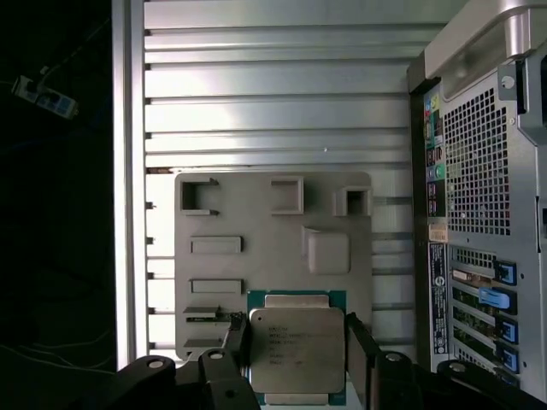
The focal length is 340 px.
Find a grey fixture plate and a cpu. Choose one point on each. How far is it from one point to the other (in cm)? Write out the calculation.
Grey fixture plate: at (274, 221), depth: about 37.4 cm
Cpu: at (297, 349), depth: about 14.9 cm
Difference in the image plane: about 5.0 cm
Depth difference = 37.4 - 14.9 = 22.5 cm
Total distance = sqrt(difference in the image plane^2 + depth difference^2) = sqrt(5.0^2 + 22.5^2) = 23.0 cm
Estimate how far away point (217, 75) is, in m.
0.383
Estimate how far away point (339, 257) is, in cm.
23.5
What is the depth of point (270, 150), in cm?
38.2
